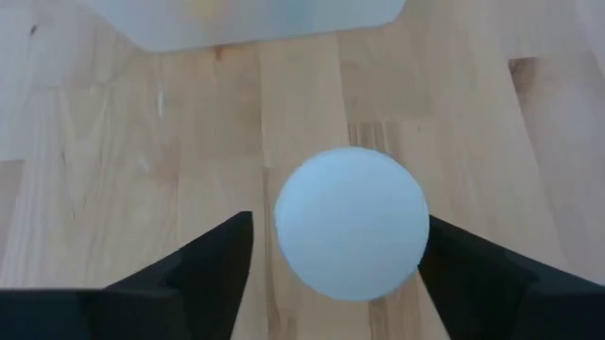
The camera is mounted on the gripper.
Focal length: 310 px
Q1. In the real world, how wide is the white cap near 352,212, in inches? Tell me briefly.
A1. The width of the white cap near 352,212 is 1.7 in.

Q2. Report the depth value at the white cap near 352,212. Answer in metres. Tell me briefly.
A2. The range from the camera to the white cap near 352,212 is 0.089 m.

